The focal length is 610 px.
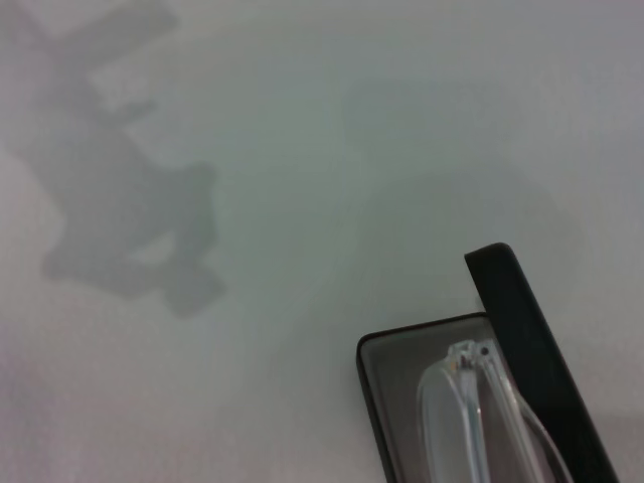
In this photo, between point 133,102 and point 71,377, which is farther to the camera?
point 133,102

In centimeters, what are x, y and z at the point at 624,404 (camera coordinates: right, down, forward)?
(12.6, 6.8, 26.2)

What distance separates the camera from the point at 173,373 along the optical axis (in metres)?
0.27

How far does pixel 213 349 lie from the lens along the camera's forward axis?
0.27 m

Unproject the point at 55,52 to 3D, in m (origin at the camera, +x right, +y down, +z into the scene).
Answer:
(-0.170, -0.119, 0.384)

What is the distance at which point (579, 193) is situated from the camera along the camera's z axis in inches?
12.70

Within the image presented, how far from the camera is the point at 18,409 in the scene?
259 mm

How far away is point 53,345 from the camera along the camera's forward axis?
273mm

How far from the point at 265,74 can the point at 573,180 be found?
190mm

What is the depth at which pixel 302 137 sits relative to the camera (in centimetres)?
34.6

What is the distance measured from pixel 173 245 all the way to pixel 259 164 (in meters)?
0.07

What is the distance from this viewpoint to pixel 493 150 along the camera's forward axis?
1.106 feet

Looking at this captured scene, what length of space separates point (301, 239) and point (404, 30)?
181 mm

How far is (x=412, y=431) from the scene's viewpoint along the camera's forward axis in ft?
0.81

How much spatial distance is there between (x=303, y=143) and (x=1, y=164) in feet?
0.54

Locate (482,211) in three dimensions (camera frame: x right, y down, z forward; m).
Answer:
(0.079, -0.016, 0.313)

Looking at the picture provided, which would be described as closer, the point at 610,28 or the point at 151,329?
the point at 151,329

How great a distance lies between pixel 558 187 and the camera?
324 millimetres

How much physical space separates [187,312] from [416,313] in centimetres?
10.5

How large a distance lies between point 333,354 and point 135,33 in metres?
0.26

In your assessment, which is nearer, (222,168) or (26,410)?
(26,410)
